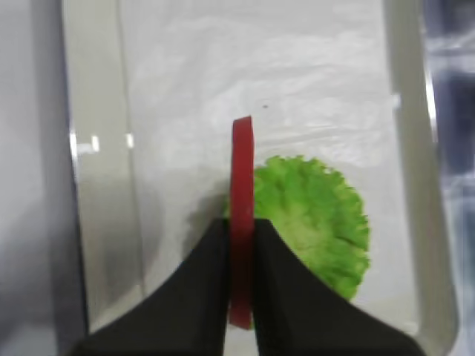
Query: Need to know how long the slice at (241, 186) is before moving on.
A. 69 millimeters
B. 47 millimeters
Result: A.
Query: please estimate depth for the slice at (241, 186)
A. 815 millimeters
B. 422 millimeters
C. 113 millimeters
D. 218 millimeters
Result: C.
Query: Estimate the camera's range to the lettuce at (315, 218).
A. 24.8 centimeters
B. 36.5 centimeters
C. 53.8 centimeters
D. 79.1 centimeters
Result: A.
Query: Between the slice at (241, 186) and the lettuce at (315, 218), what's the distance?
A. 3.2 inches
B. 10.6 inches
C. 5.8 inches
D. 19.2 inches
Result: C.
